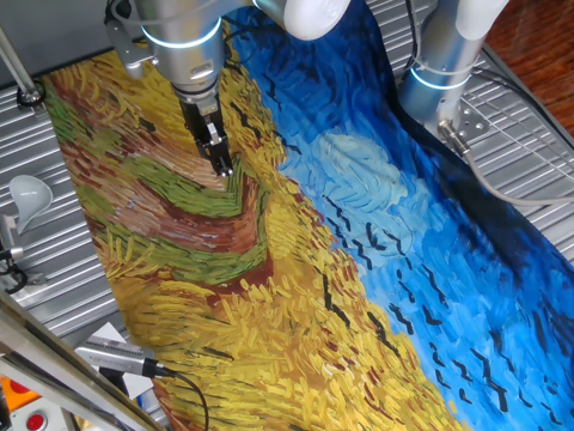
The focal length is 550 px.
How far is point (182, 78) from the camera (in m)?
0.731
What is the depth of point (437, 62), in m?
1.030
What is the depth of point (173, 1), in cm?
61.9
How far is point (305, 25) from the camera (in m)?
0.630
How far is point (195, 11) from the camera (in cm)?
64.2
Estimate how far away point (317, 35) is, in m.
0.659
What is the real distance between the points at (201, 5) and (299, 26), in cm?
11.8
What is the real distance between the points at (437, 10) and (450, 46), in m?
0.067
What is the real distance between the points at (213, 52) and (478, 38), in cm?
51.7
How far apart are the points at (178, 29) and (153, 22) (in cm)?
3.0
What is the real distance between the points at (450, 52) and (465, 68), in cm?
6.5
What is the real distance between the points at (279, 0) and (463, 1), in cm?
40.2
